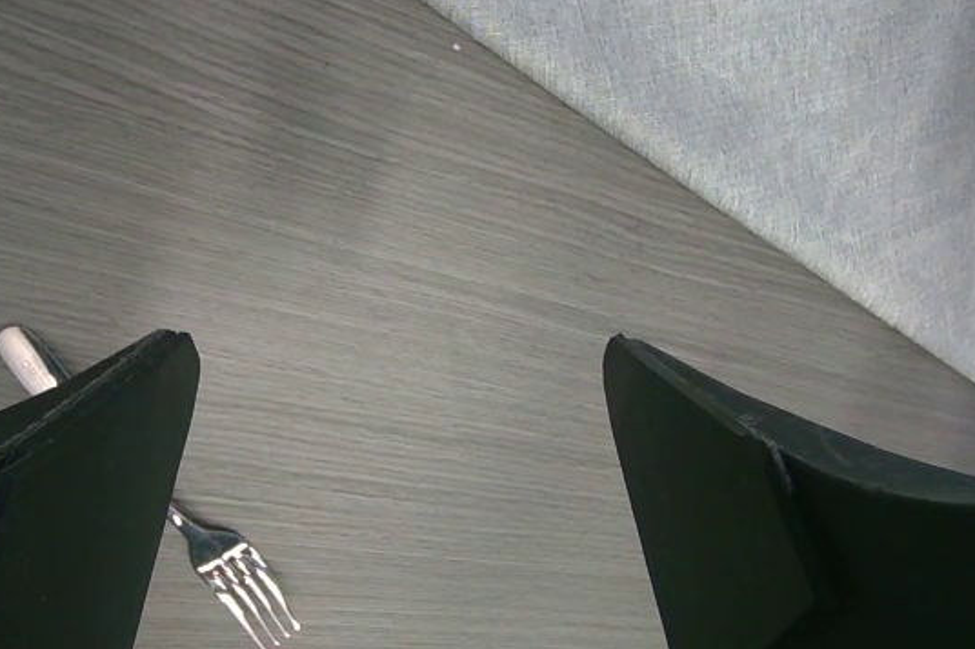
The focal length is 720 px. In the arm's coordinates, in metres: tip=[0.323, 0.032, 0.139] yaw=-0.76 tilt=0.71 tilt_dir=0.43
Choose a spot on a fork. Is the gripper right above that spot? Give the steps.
Fork: pixel (235, 580)
Going straight down, the gripper lands at: (299, 236)
Offset right in the image ≈ -0.031 m
Offset up in the image ≈ -0.145 m
Image right, in the arm's axes = (cos(yaw), sin(yaw)) = (cos(-0.76), sin(-0.76)) = (0.725, -0.689)
Image up, in the arm's axes = (-sin(yaw), cos(yaw)) = (0.689, 0.725)
Move = offset right × image right + offset up × image up = -0.031 × (0.725, -0.689) + (-0.145) × (0.689, 0.725) = (-0.122, -0.084) m
New position = tip + move = (0.323, 0.032) + (-0.122, -0.084) = (0.201, -0.052) m
Length of the move = √((-0.122)² + (-0.084)²) = 0.148 m
Lined up (within 0.02 m)? 0.148 ≥ 0.02, so no
